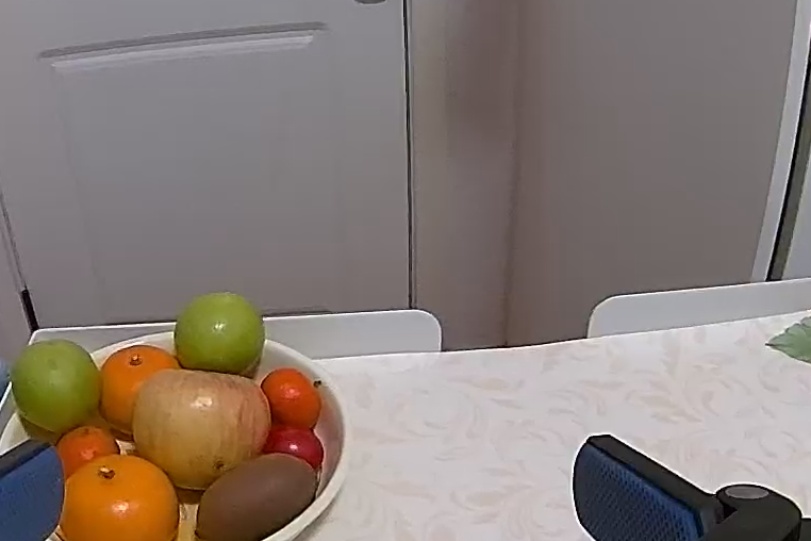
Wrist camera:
<question>Tell me how far into the scene the small red fruit @ (296,442) sits, measured from the camera. Use inches. Return JSON.</question>
<answer>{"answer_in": 17.0}</answer>
<question>Tell me how far into the scene the kiwi sits, measured from the camera. Use inches. Return JSON.</question>
<answer>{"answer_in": 14.9}</answer>
<question>Tell me how far into the scene the large orange @ (118,501) sits, measured from the camera. Use inches. Return JSON.</question>
<answer>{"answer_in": 14.4}</answer>
<question>What does the kiwi measure lengthwise? Use inches. Return JSON.</question>
<answer>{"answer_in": 2.6}</answer>
<question>With the gripper opened to 4 inches, will the kiwi fit between the fingers? Return JSON.</question>
<answer>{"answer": true}</answer>
